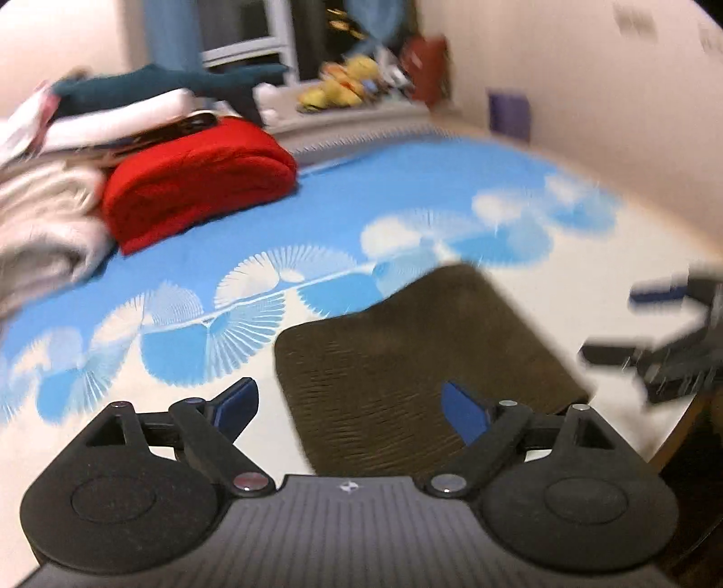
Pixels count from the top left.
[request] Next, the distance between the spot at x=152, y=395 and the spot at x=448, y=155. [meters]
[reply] approximately 1.24 meters
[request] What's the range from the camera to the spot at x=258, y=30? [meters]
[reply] approximately 1.66 meters
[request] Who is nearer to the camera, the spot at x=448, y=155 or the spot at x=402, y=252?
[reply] the spot at x=402, y=252
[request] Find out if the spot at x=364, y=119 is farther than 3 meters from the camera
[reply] nope
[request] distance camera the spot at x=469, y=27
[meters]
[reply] approximately 1.29 meters
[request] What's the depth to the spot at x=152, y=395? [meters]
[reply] approximately 0.45 meters
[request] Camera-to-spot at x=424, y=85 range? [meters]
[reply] approximately 1.45 meters
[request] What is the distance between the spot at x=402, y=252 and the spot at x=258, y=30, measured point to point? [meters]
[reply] approximately 2.12 meters
